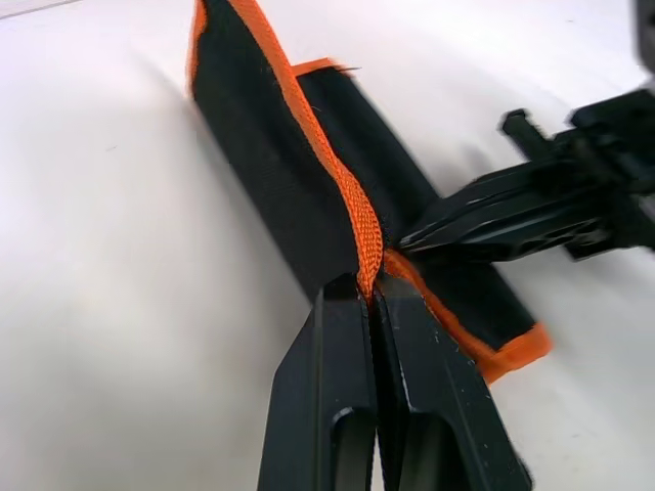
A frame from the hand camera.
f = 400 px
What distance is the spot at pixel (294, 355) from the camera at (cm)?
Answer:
About 6.8 cm from the camera.
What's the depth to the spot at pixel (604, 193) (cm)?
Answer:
Roughly 14.5 cm from the viewpoint.
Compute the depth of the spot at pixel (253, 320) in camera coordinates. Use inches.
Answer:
Close to 5.9 in.
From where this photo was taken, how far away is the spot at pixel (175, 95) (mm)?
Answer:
Approximately 206 mm.
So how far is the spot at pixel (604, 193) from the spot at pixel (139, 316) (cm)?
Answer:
approx 17.4 cm
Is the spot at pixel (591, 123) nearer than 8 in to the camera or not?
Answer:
yes
